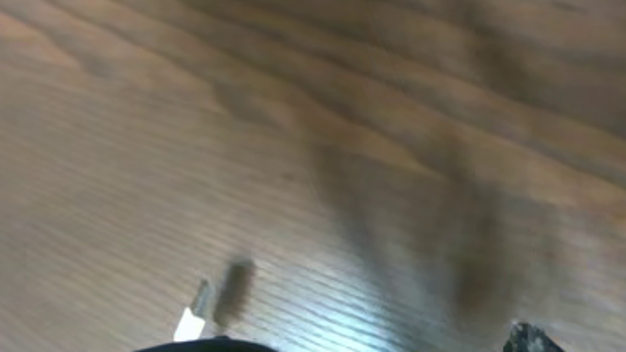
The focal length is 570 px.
The straight-line distance between the surface at (584, 212) and the surface at (227, 128) is 144 millimeters.
The distance from the camera to the surface at (598, 79) comes out to 182 millimeters.
Comparing how far the surface at (227, 128) and the surface at (584, 212) are from the camera, the nearer is the surface at (584, 212).
The surface at (532, 86) has a depth from the camera of 192 millimeters.
The distance from the camera to the surface at (551, 310) is 181 millimeters.
